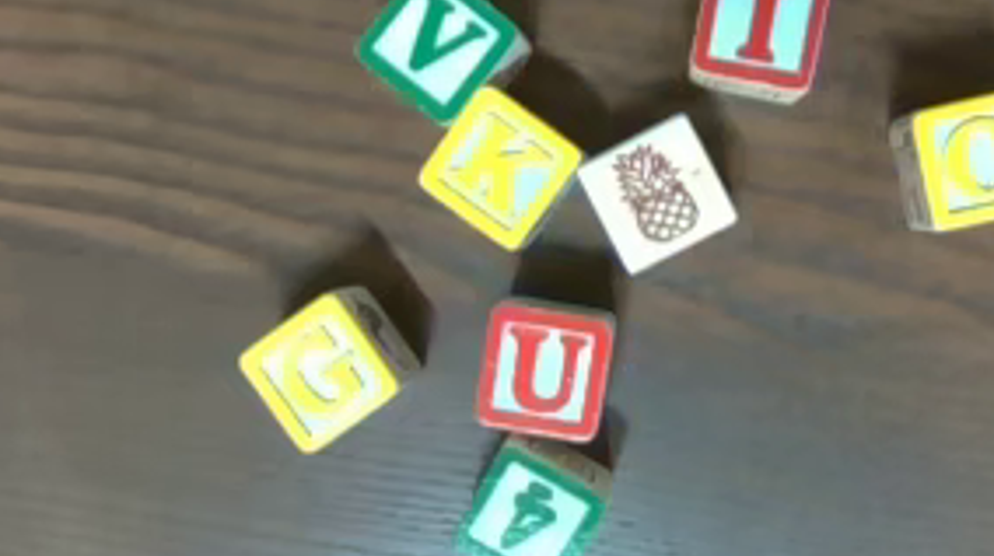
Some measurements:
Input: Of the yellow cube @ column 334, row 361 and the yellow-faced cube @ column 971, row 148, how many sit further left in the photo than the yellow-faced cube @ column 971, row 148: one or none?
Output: One.
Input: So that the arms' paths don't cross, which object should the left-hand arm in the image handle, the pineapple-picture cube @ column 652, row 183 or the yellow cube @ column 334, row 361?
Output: The yellow cube.
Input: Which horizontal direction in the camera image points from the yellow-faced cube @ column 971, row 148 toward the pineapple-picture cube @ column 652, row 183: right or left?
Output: Left.
